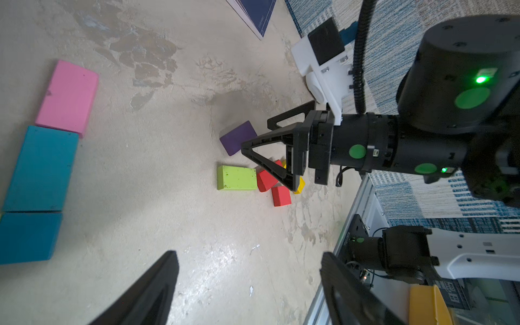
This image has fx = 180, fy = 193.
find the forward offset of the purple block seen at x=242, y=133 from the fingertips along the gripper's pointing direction about 20.1 centimeters
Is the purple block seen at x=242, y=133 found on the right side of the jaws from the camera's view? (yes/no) no
